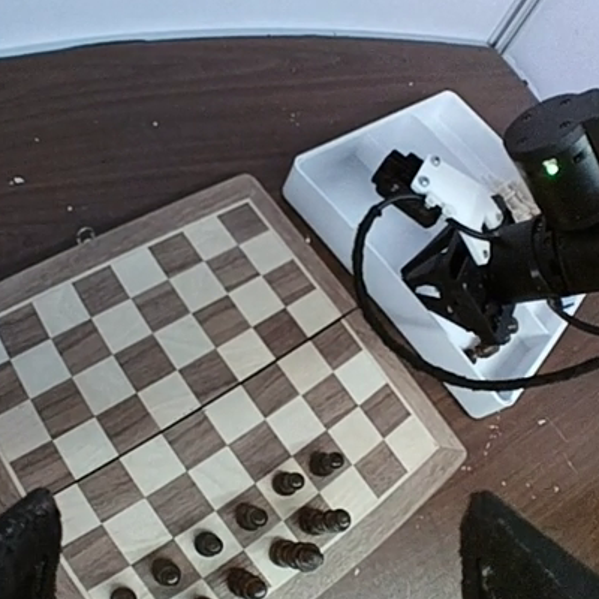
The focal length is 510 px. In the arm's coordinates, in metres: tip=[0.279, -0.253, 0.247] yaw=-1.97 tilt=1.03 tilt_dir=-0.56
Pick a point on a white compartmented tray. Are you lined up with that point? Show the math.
White compartmented tray: at (352, 159)
Going straight down, the gripper lands at: (172, 544)
Error right in the picture ≈ 0.149 m
Error up in the picture ≈ 0.351 m
Picture right, in the arm's axes = (cos(yaw), sin(yaw)) = (cos(-1.97), sin(-1.97)) = (-0.389, -0.921)
Picture up, in the arm's axes = (-sin(yaw), cos(yaw)) = (0.921, -0.389)
Move = error right × picture right + error up × picture up = 0.149 × (-0.389, -0.921) + 0.351 × (0.921, -0.389) = (0.265, -0.274) m
Target = tip + move = (0.279, -0.253) + (0.265, -0.274) = (0.544, -0.527) m
Distance to move = √(0.265² + (-0.274)²) = 0.381 m
Lined up (within 0.02 m)? 0.381 ≥ 0.02, so no
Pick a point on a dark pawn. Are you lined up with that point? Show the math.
Dark pawn: at (246, 584)
Going straight down, the gripper lands at: (172, 544)
Error right in the picture ≈ 0.043 m
Error up in the picture ≈ -0.023 m
Picture right, in the arm's axes = (cos(yaw), sin(yaw)) = (cos(-1.97), sin(-1.97)) = (-0.389, -0.921)
Picture up, in the arm's axes = (-sin(yaw), cos(yaw)) = (0.921, -0.389)
Move = error right × picture right + error up × picture up = 0.043 × (-0.389, -0.921) + (-0.023) × (0.921, -0.389) = (-0.038, -0.031) m
Target = tip + move = (0.279, -0.253) + (-0.038, -0.031) = (0.241, -0.284) m
Distance to move = √((-0.038)² + (-0.031)²) = 0.049 m
Lined up (within 0.02 m)? 0.049 ≥ 0.02, so no
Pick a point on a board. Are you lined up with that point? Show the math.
Board: at (175, 361)
Going straight down, the gripper lands at: (172, 544)
Error right in the picture ≈ -0.005 m
Error up in the picture ≈ 0.116 m
Picture right, in the arm's axes = (cos(yaw), sin(yaw)) = (cos(-1.97), sin(-1.97)) = (-0.389, -0.921)
Picture up, in the arm's axes = (-sin(yaw), cos(yaw)) = (0.921, -0.389)
Move = error right × picture right + error up × picture up = -0.005 × (-0.389, -0.921) + 0.116 × (0.921, -0.389) = (0.109, -0.041) m
Target = tip + move = (0.279, -0.253) + (0.109, -0.041) = (0.388, -0.294) m
Distance to move = √(0.109² + (-0.041)²) = 0.116 m
Lined up (within 0.02 m)? 0.116 ≥ 0.02, so no
